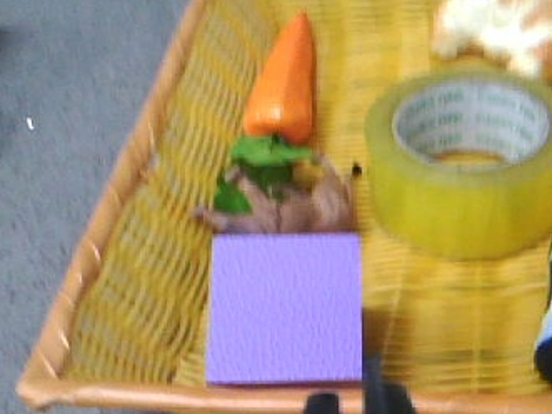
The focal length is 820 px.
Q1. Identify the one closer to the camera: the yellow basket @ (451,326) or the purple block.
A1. purple block

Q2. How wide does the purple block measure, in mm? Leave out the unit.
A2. 58

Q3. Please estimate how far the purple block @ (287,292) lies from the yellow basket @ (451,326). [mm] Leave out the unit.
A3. 103

